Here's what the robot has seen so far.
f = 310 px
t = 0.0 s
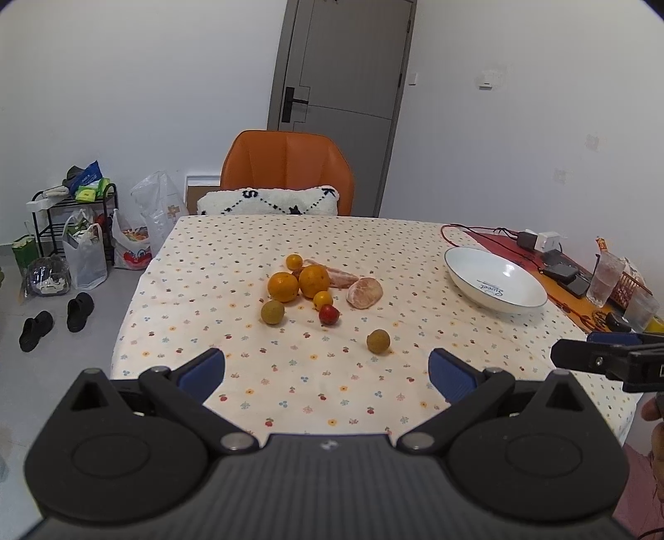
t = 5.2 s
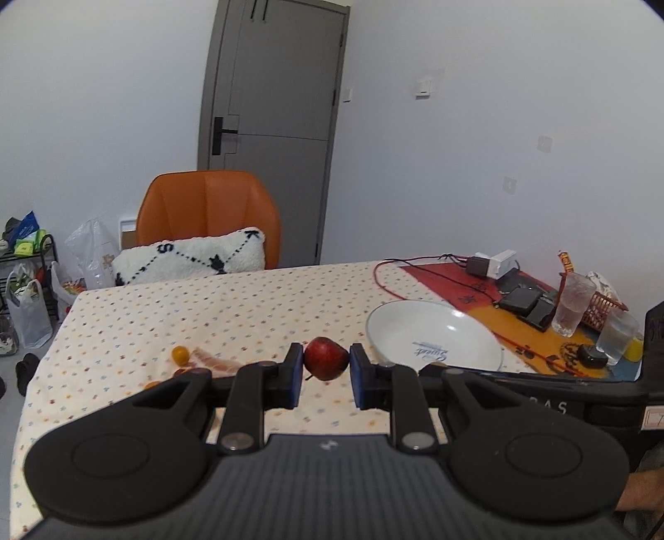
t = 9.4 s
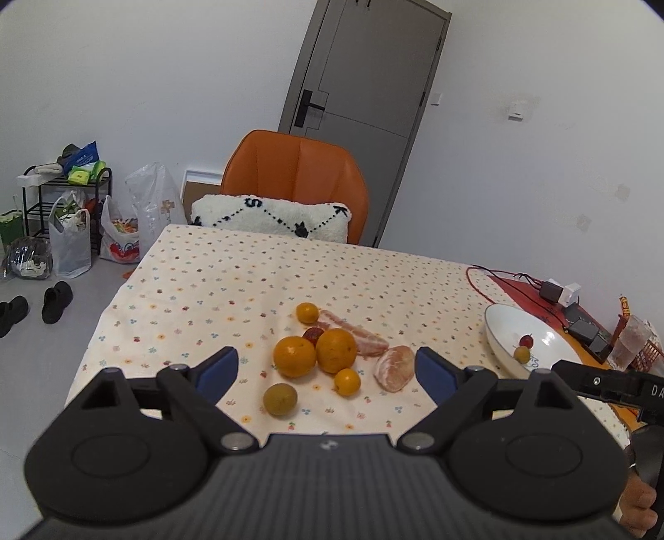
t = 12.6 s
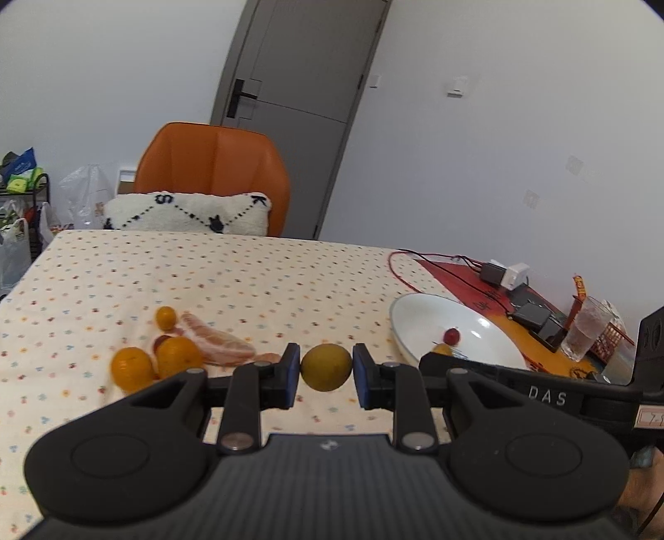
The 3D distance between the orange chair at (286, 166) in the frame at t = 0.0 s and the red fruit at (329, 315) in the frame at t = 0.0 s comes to 84.9 cm.
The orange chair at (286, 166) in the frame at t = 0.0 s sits 106.3 cm from the camera.
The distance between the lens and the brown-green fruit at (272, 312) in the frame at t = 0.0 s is 34.0 cm.
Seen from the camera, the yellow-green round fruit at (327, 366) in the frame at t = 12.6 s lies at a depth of 13.5 cm.
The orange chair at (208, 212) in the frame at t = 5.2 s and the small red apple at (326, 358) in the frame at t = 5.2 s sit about 94.2 cm from each other.
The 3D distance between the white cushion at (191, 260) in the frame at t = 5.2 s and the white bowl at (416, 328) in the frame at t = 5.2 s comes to 64.4 cm.
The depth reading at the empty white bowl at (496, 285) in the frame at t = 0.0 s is 51.7 cm.
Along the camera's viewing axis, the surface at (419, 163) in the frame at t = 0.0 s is 175.5 cm out.
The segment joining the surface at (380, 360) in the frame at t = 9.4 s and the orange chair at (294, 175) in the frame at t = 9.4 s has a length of 78.9 cm.
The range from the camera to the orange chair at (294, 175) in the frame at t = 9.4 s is 95.6 cm.
